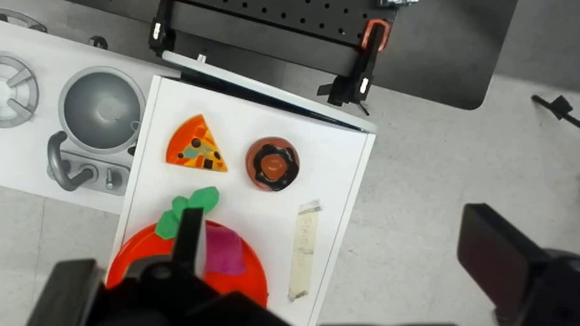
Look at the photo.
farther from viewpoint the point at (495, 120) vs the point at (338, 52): The point at (495, 120).
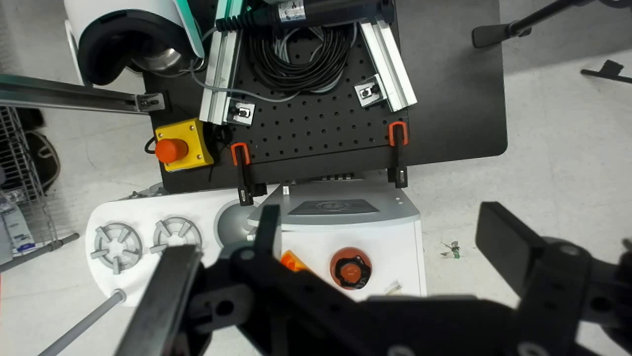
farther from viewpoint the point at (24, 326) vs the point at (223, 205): The point at (24, 326).
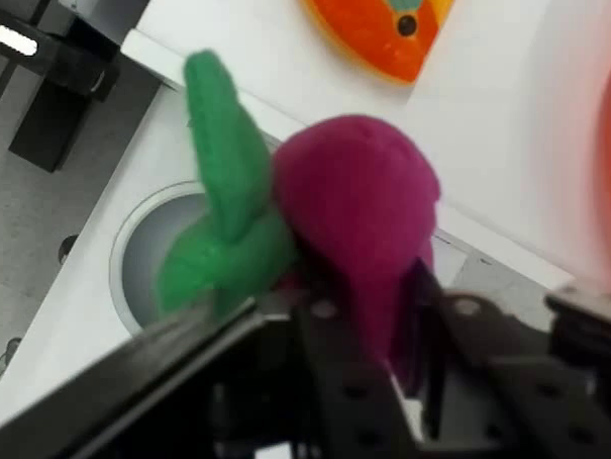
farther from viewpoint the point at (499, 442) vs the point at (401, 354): The point at (401, 354).
